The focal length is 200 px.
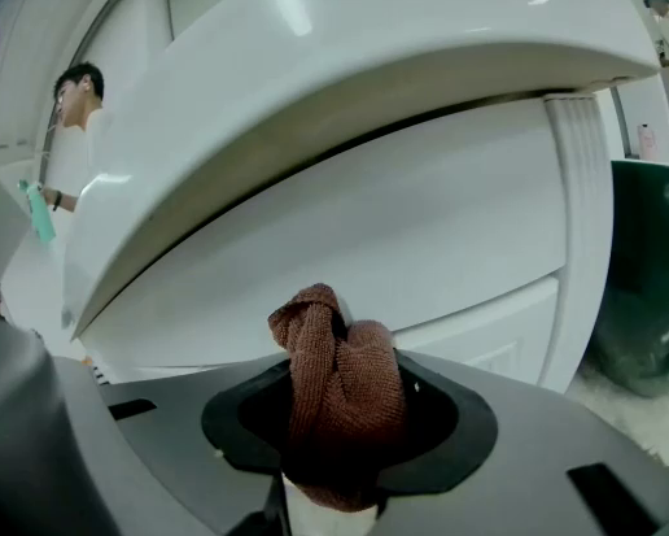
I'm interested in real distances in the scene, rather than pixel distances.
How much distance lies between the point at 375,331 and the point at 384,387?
27mm

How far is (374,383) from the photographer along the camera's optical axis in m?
0.076

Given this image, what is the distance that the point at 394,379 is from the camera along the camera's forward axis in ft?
0.258

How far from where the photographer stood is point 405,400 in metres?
0.076

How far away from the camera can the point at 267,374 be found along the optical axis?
0.075m

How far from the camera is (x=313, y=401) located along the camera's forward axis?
7.2 centimetres

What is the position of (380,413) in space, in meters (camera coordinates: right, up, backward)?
(0.018, -0.060, -0.070)

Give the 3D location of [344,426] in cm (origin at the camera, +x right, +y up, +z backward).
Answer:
(0.3, -6.4, -6.8)

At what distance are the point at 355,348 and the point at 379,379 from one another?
1.7 cm

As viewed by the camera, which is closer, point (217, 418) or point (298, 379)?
point (217, 418)

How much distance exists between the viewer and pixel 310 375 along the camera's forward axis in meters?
0.076

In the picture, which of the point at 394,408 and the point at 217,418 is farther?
the point at 394,408

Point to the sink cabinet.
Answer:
(445, 225)

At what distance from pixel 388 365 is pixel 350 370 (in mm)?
17

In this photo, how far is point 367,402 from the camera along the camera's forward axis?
0.239 ft

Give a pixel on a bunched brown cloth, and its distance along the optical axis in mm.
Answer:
(339, 379), 80 mm

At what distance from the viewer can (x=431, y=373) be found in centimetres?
7.2

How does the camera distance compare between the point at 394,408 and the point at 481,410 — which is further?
the point at 394,408
